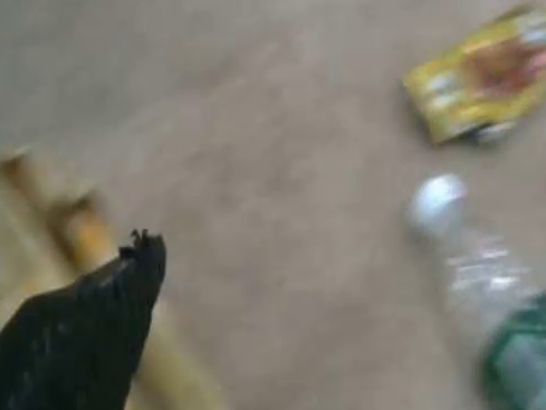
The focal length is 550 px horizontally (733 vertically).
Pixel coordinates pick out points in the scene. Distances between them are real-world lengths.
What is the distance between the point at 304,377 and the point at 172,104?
0.18 meters

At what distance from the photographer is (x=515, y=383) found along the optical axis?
29.4cm

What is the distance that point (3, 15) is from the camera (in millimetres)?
413

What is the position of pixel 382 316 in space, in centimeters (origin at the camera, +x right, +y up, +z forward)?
(7.2, -5.5, 34.8)

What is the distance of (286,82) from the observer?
0.43m

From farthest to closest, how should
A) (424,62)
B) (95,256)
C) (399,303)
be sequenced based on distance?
(424,62) > (399,303) > (95,256)

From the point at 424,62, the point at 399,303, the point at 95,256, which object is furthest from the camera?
the point at 424,62

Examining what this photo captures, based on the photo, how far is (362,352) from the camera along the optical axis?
1.096ft

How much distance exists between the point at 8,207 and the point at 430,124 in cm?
29.4

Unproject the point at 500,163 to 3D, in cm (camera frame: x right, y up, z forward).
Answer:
(18.9, 2.6, 43.2)

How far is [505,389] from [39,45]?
0.35 metres

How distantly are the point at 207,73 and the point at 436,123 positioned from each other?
17.8 cm

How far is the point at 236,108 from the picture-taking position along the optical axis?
410 mm

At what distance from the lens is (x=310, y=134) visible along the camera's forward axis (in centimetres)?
41.1

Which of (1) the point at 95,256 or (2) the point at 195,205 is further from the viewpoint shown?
(2) the point at 195,205

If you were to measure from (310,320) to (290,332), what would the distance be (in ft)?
0.05

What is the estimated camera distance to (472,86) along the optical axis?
1.484 feet

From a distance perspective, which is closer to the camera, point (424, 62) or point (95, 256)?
point (95, 256)

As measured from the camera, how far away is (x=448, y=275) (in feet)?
1.20

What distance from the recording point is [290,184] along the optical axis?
386 millimetres

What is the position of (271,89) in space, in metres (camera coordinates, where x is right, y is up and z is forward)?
(0.001, 0.065, 0.425)

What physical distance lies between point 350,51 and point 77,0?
0.21m

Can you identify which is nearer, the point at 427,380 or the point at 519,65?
the point at 427,380
